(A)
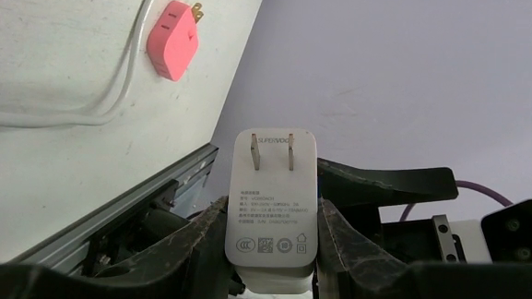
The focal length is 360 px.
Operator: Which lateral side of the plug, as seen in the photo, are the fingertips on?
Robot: right
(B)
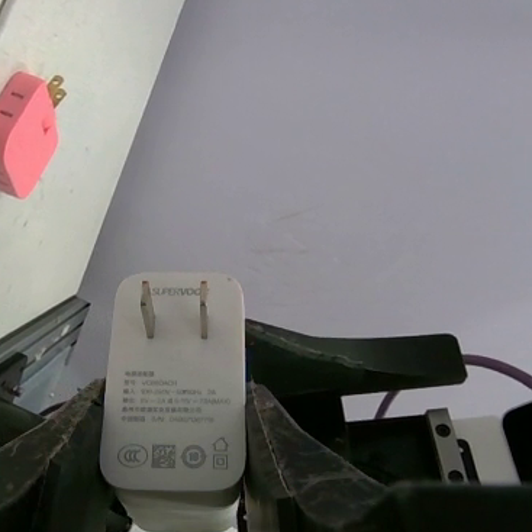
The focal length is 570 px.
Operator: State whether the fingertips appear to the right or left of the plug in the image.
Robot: right
